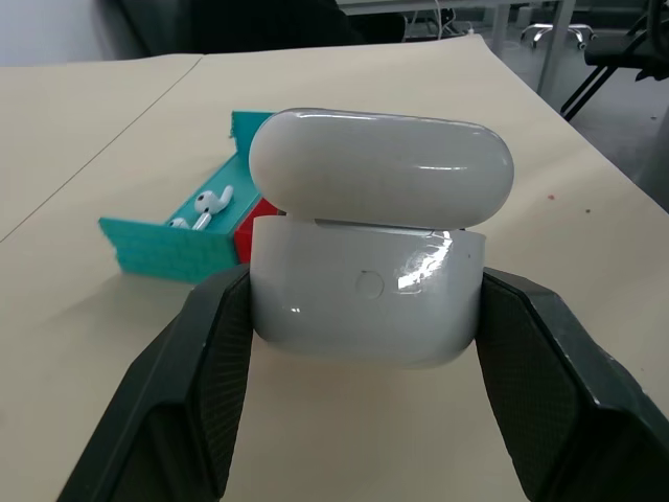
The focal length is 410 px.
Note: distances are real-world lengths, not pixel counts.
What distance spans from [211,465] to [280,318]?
0.031 m

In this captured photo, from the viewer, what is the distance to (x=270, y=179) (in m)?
0.084

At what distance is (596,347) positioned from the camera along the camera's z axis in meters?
0.064

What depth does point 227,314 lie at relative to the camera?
0.255 ft

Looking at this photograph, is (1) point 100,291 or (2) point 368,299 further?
(1) point 100,291

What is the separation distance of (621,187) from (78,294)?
37.2 centimetres

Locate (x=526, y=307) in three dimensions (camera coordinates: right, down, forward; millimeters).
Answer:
(35, 10, 75)

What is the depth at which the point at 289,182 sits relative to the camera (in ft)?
0.271

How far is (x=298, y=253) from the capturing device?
3.41 inches

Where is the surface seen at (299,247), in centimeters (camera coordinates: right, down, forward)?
(-0.7, -0.1, 8.7)

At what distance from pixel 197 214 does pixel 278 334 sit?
228 millimetres

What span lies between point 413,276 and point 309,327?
24mm

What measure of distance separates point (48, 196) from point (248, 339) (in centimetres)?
35.1

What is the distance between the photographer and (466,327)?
8.8 centimetres

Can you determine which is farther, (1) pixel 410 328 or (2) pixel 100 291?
(2) pixel 100 291

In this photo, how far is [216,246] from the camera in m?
0.211

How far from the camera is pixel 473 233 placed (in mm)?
91

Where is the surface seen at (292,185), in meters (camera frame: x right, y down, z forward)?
(-0.008, -0.013, 0.082)

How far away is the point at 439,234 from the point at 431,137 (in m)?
0.020

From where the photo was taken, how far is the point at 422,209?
83mm

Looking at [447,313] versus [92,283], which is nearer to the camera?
[447,313]
